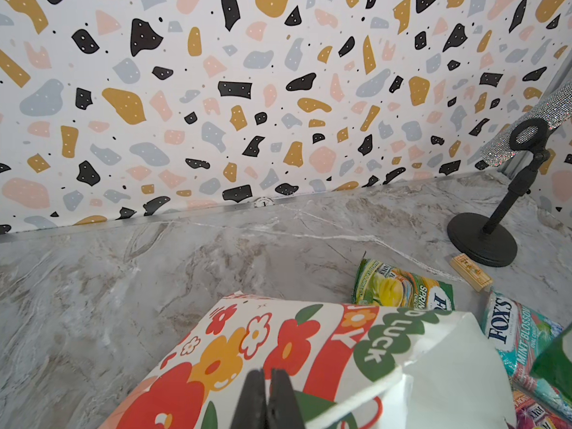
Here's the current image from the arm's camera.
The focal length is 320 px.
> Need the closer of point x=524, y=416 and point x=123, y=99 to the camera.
Point x=524, y=416
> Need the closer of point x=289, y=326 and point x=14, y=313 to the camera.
Point x=289, y=326
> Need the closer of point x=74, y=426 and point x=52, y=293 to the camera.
Point x=74, y=426
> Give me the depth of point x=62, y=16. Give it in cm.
~36.1 cm
